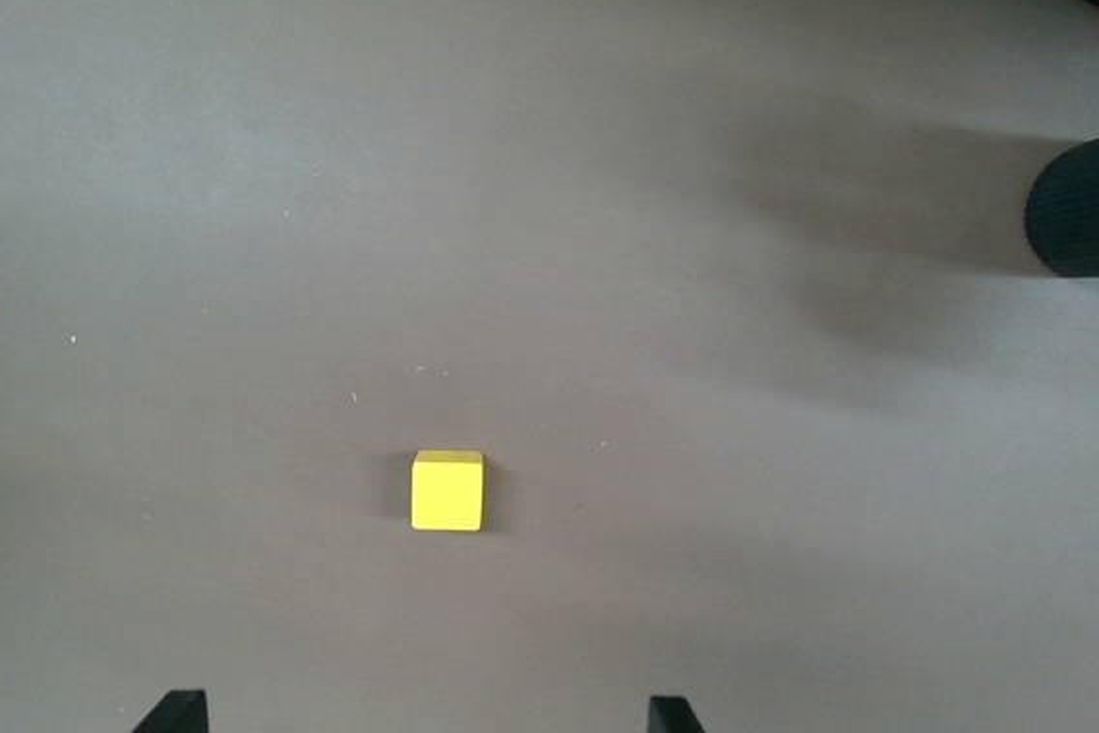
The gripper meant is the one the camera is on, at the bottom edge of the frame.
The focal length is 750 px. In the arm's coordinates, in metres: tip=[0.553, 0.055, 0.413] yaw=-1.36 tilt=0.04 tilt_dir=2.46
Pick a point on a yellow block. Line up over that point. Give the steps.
Yellow block: pixel (447, 478)
Where the gripper would land: (480, 444)
Error right in the image ≈ -0.022 m
Error up in the image ≈ -0.017 m
Image right, in the arm's axes = (cos(yaw), sin(yaw)) = (cos(-1.36), sin(-1.36)) = (0.209, -0.978)
Image up, in the arm's axes = (-sin(yaw), cos(yaw)) = (0.978, 0.209)
Move = error right × image right + error up × image up = -0.022 × (0.209, -0.978) + (-0.017) × (0.978, 0.209) = (-0.021, 0.018) m
Target = tip + move = (0.553, 0.055) + (-0.021, 0.018) = (0.532, 0.073) m
Distance to move = √((-0.021)² + 0.018²) = 0.028 m
Already lined up (within 0.02 m)? 0.028 ≥ 0.02, so no
